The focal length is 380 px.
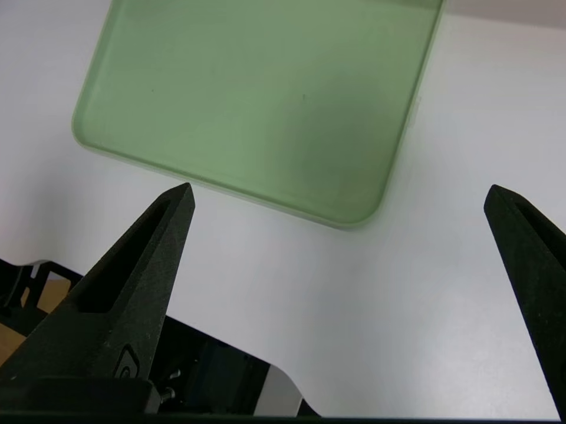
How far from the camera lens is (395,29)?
1.189 feet

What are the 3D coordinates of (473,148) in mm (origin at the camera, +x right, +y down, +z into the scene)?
(168, -57, 328)

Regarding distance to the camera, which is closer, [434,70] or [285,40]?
[434,70]

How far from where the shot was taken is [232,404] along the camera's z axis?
1.614 feet

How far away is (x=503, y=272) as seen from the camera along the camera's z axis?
0.307 metres

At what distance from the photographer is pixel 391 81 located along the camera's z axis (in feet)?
1.172

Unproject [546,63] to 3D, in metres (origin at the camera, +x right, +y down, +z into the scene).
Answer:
(0.228, -0.129, 0.317)

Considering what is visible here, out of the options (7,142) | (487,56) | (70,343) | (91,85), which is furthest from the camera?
(7,142)

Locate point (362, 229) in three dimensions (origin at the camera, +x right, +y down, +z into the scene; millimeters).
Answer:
(74, 17, 350)

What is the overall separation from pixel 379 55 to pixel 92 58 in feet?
1.151

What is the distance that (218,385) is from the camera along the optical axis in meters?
0.501

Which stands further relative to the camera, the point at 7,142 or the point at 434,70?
the point at 7,142

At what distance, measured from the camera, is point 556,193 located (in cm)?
30.1

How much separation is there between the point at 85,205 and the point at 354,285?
0.328 metres

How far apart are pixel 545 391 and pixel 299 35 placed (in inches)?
15.41

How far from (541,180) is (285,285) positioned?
9.56 inches

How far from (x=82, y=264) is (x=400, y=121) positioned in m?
0.382

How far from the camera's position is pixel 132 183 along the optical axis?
1.455 ft

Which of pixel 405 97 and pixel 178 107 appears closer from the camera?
pixel 405 97

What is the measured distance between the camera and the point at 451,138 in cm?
33.5

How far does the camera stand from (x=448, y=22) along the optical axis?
34.9 centimetres

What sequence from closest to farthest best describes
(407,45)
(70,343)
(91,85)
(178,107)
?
(70,343)
(407,45)
(178,107)
(91,85)

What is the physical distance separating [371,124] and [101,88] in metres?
0.332
